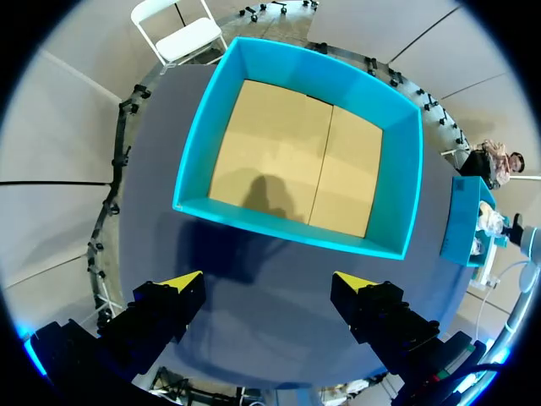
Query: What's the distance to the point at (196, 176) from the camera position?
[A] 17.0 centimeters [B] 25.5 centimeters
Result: B
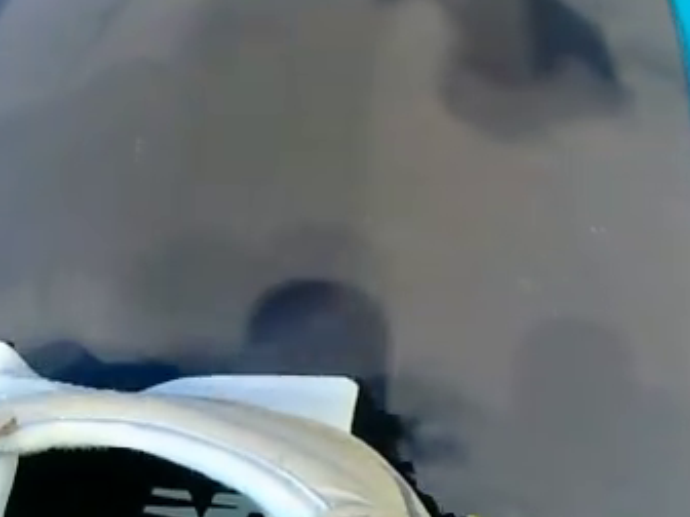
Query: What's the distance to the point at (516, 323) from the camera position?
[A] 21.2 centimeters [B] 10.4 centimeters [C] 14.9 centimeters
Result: A
